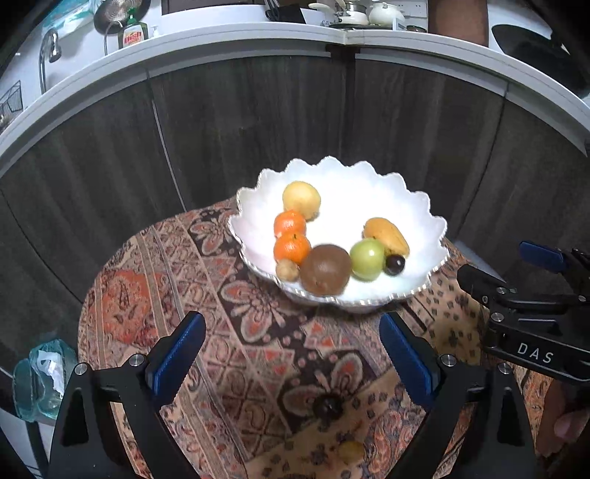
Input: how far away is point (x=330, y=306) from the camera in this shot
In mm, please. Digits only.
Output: 260
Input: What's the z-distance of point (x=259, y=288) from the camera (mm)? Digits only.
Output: 280
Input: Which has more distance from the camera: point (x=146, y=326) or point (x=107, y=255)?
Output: point (x=107, y=255)
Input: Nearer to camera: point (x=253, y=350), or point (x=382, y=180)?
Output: point (x=253, y=350)
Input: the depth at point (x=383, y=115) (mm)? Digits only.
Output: 411
